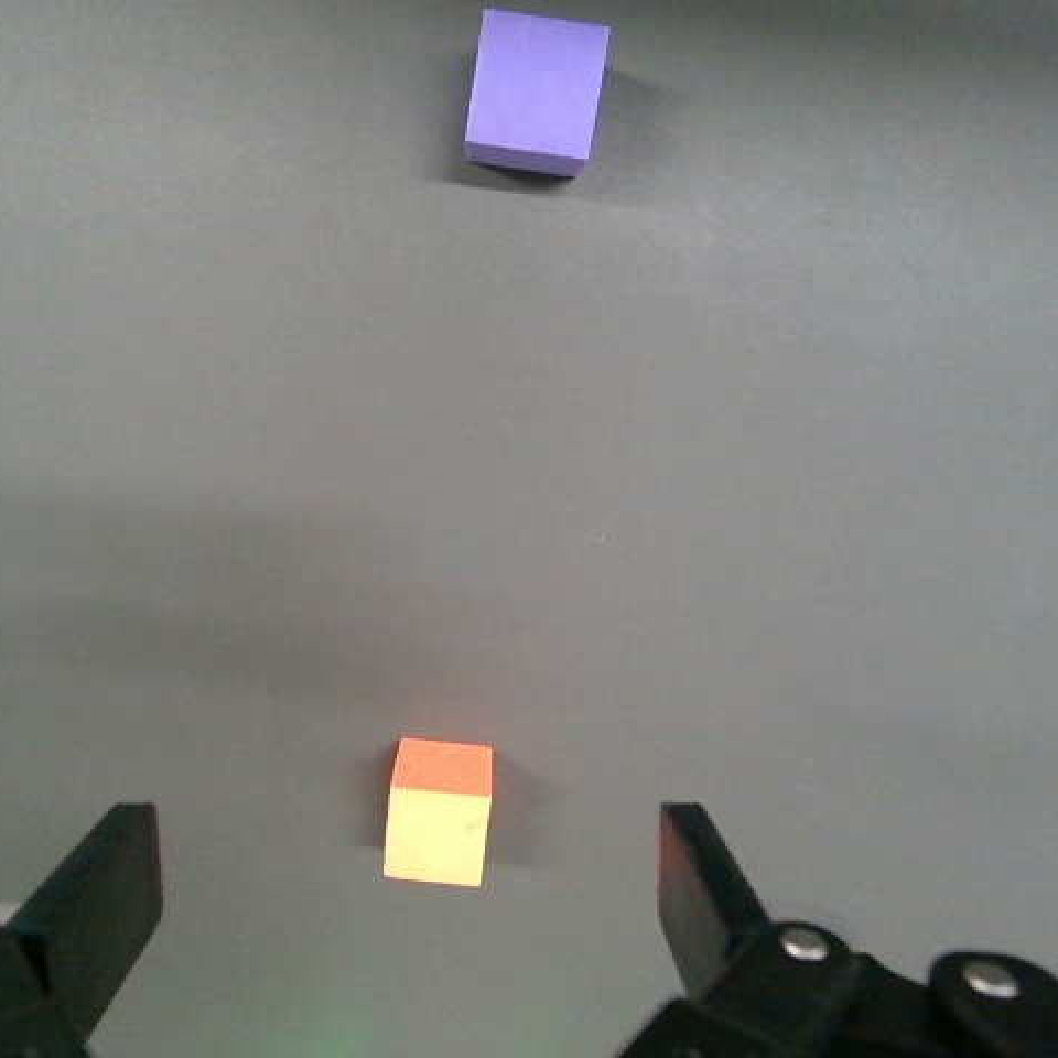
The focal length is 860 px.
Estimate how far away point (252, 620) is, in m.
0.539
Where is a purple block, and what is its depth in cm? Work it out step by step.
Location: (538, 76)
Edge pixels: (472, 84), (598, 103)
Size in the image = √((598 − 472)² + (103 − 84)²) = 127 px
Physical size ≈ 6.1 cm
Depth = focal length × physical size / size in the image = 860 × 6.1 / 127 = 41.3 cm
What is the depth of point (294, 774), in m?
0.564
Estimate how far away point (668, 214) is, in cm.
47.0
